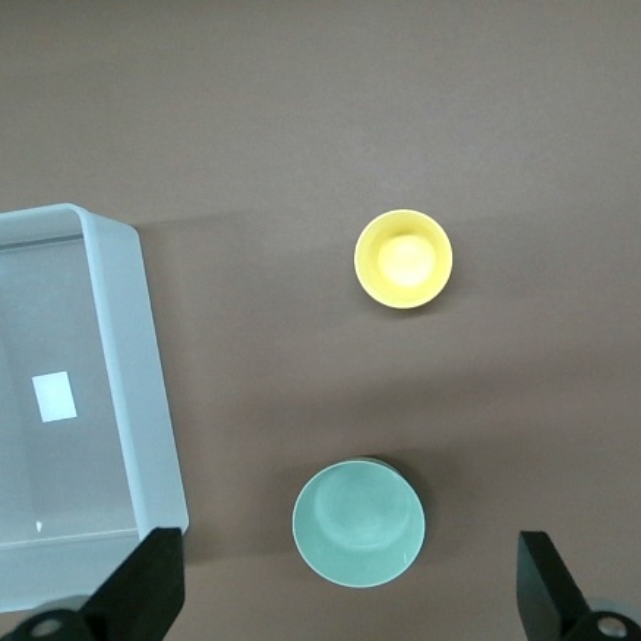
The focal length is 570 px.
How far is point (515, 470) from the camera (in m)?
0.540
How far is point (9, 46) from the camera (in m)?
0.516
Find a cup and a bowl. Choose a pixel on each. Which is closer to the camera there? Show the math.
Cup: at (404, 259), depth: about 50.1 cm
Bowl: at (357, 524), depth: about 55.3 cm
Depths: 50.1 < 55.3
Closer to the camera: cup
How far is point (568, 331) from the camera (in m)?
0.524
